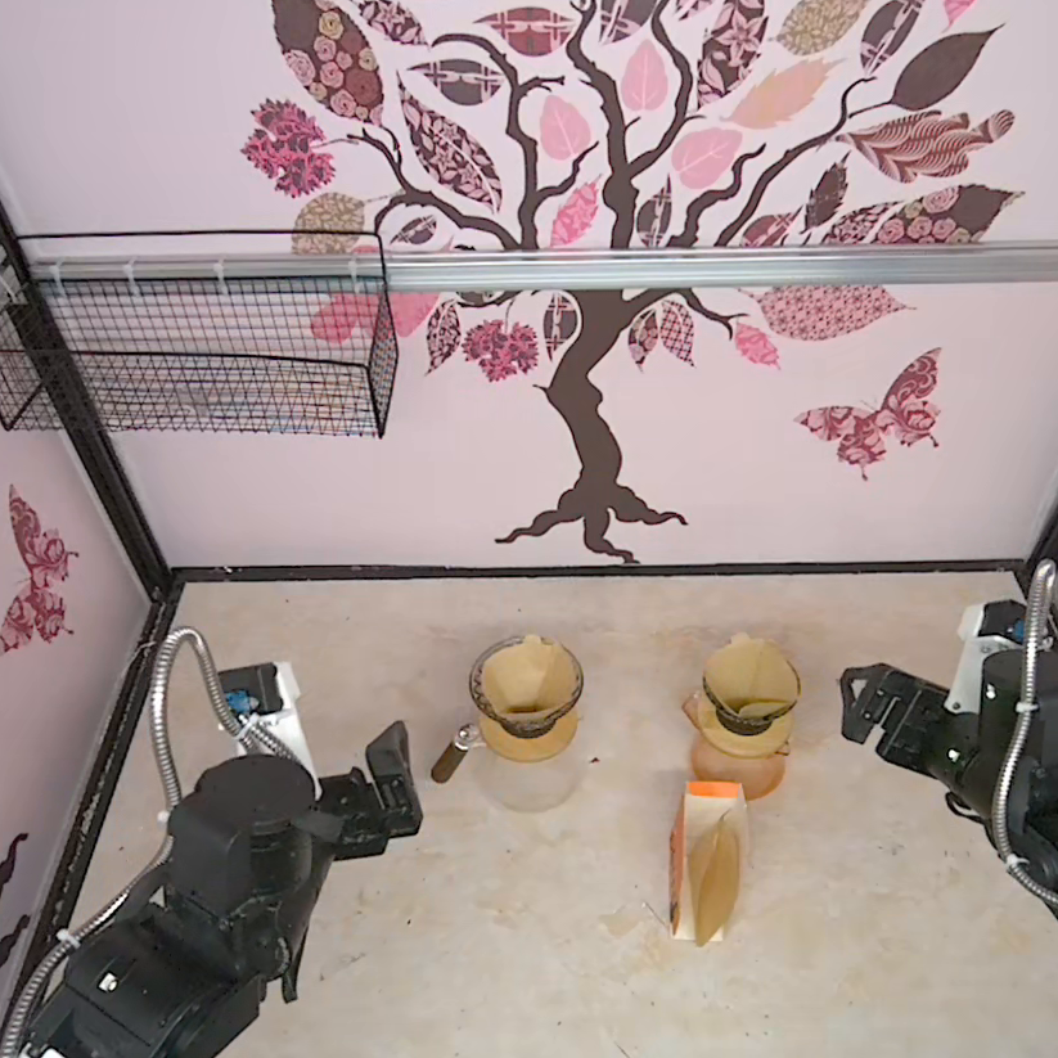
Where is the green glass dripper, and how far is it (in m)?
(759, 715), 0.952 m
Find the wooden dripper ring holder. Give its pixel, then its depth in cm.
(531, 750), 91.6 cm
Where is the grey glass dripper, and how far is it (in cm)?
(527, 721), 87.6 cm
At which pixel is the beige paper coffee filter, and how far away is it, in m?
(534, 671), 0.929 m
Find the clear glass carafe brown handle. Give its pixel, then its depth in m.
(521, 786), 1.025 m
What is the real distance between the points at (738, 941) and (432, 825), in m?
0.337
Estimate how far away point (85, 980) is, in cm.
46.1
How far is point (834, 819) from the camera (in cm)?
99.5
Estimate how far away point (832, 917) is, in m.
0.934
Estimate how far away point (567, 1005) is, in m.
0.874
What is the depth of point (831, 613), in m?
1.185
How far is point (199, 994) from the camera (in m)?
0.457
